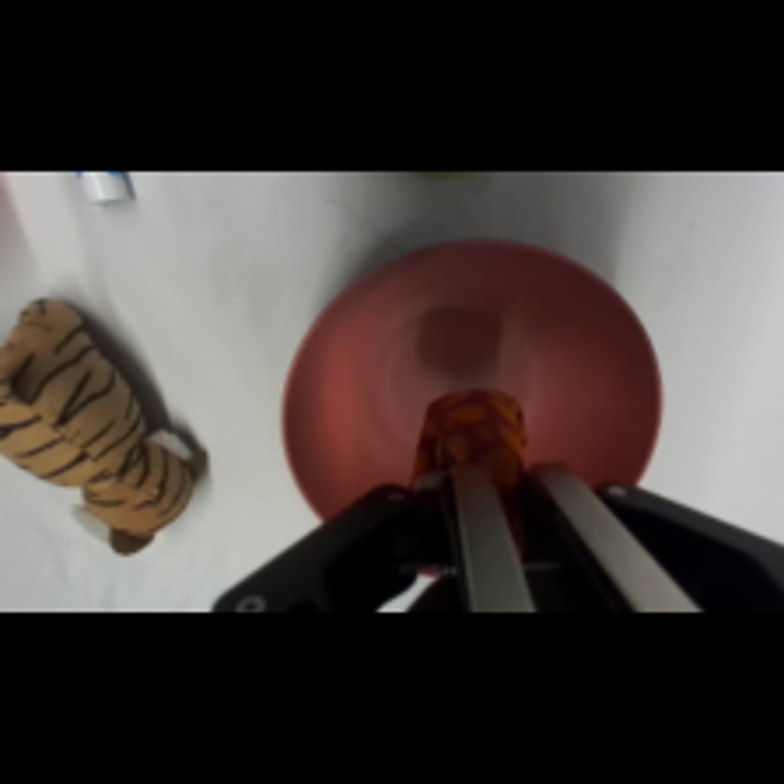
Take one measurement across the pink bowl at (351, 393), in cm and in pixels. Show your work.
Real size ≈ 16.0 cm
Edges: (286, 393), (651, 351)
Size in the image = √((651 - 286)² + (393 - 351)²) = 367 px
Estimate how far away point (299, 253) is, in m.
0.222
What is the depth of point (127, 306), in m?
0.233
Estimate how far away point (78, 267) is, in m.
0.226
